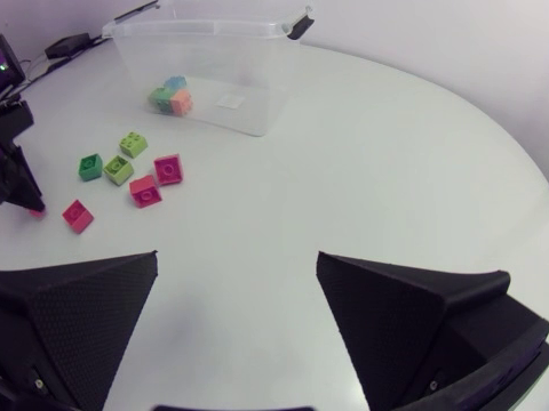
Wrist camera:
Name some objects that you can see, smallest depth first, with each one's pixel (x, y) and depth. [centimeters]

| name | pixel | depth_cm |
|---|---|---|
| clear plastic bin | [237, 58] | 27.0 |
| red toy block | [77, 216] | 28.8 |
| red toy block | [144, 192] | 29.7 |
| red toy block | [168, 169] | 32.1 |
| lime green toy block | [119, 169] | 33.2 |
| lime green toy block | [90, 167] | 34.1 |
| blue toy block | [175, 82] | 35.0 |
| lime green toy block | [133, 144] | 35.8 |
| red toy block | [181, 103] | 38.6 |
| lime green toy block | [160, 97] | 39.5 |

